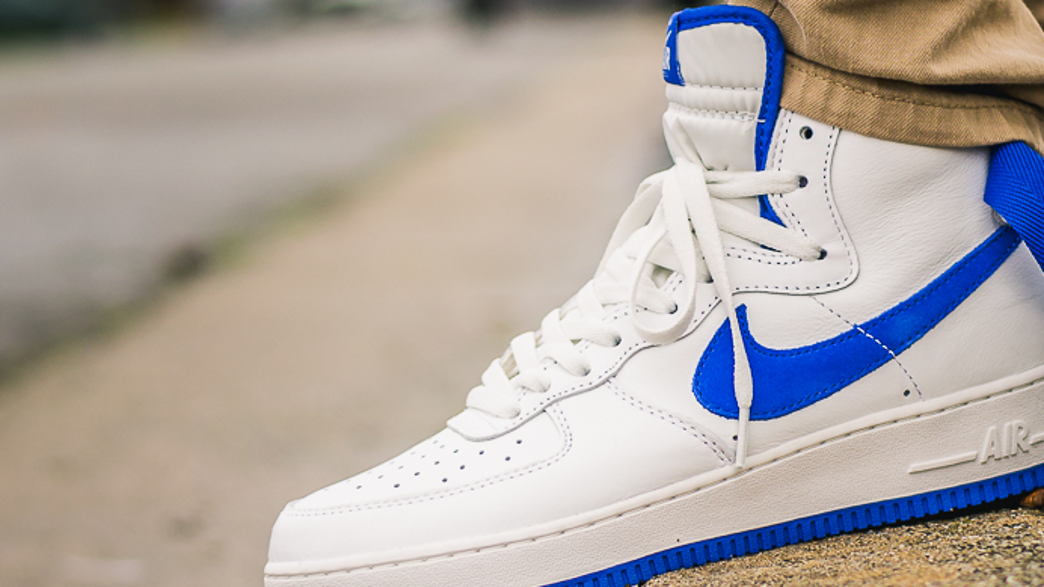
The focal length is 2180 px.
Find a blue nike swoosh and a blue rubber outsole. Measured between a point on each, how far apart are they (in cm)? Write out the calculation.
Blue nike swoosh: pixel (841, 350), depth ~ 78.1 cm
Blue rubber outsole: pixel (644, 568), depth ~ 78.5 cm
Gap in the image plane ~ 10.5 cm
Depth gap = 78.5 - 78.1 = 0.4 cm
Total distance = sqrt(gap in the image plane**2 + depth gap**2) = sqrt(10.5**2 + 0.4**2) = 10.5 cm
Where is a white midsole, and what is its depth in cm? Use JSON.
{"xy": [741, 497], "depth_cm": 78.0}
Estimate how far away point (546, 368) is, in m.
0.805
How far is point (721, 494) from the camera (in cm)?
77.9
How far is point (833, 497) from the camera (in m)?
0.785
